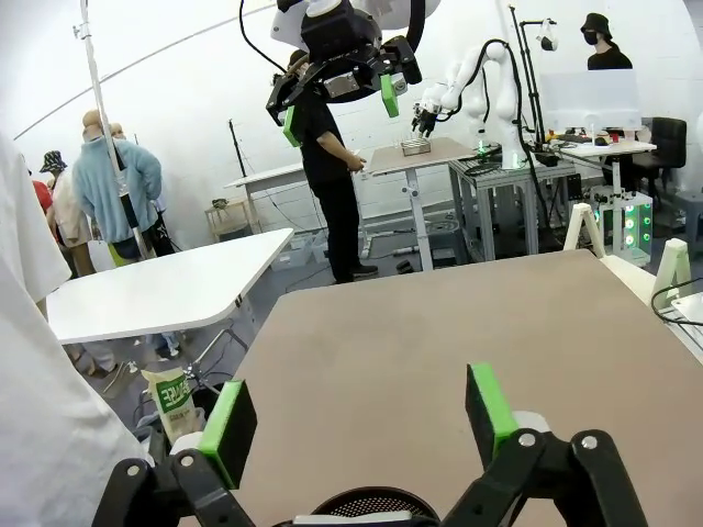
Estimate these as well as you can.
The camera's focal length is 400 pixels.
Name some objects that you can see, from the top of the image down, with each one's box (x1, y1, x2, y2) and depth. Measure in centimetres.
- clothed mannequin: [581, 13, 633, 70]; 198.4 cm
- white monitor: [540, 70, 641, 131]; 192.5 cm
- clothed mannequin: [74, 110, 161, 261]; 212.4 cm
- black office chair: [633, 117, 688, 201]; 222.4 cm
- white folding table: [367, 137, 475, 271]; 239.8 cm
- metal box: [401, 138, 431, 157]; 233.8 cm
- white folding table: [555, 141, 657, 256]; 193.2 cm
- black bucket hat: [40, 150, 67, 172]; 257.9 cm
- clothed mannequin: [41, 150, 96, 277]; 279.8 cm
- white folding table: [224, 162, 371, 258]; 368.2 cm
- wooden stool: [205, 198, 254, 243]; 406.2 cm
- white folding table: [47, 228, 293, 345]; 94.4 cm
- white green plastic bag: [142, 368, 201, 445]; 154.8 cm
- black mesh basket: [313, 487, 439, 523]; 22.0 cm

